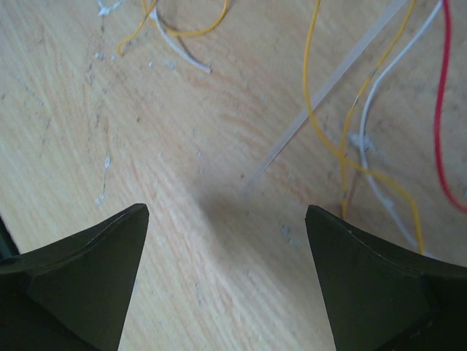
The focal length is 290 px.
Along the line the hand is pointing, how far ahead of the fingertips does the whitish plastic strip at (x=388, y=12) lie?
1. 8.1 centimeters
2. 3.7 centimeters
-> 1. 8.1 centimeters
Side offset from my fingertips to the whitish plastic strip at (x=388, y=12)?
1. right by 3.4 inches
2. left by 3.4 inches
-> 1. right by 3.4 inches
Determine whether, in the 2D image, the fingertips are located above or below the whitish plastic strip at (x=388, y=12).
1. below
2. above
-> 1. below
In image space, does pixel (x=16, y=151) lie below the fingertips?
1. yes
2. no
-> 2. no
